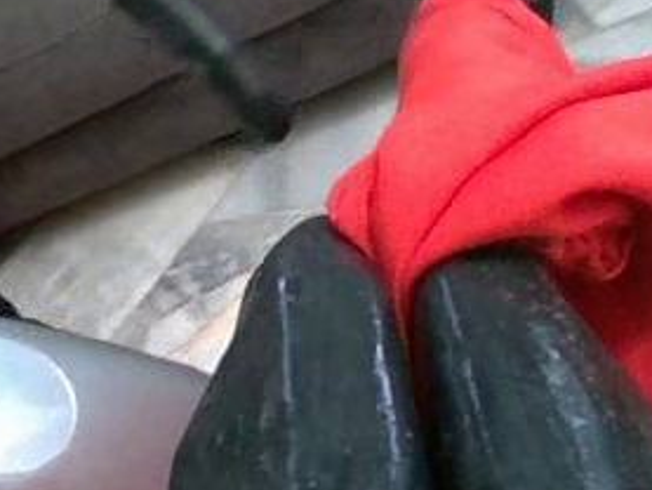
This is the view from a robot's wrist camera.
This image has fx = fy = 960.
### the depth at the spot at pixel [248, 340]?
Roughly 6.6 centimeters

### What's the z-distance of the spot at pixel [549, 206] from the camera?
Roughly 7.2 centimeters

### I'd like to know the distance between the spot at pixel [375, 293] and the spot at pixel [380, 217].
Roughly 0.9 centimeters

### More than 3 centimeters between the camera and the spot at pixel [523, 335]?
Yes

